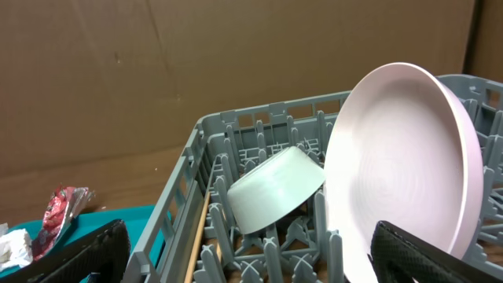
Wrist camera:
**Question:** Tell me how much farther the gripper must advance to line up with the plate seen at <404, 174>. [centimetres] Leave out the unit.
**Answer:** 10.3

**Question:** Relative to the hand, does the teal tray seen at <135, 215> fall on the left or right?
**Answer:** left

**Question:** You're trying to reach the plate seen at <404, 174>. Move left or right?
**Answer:** right

**Question:** How far forward must the end effector still travel before its fingertips come level with the teal tray in centimetres? Leave out the unit.
**Answer:** 24.0

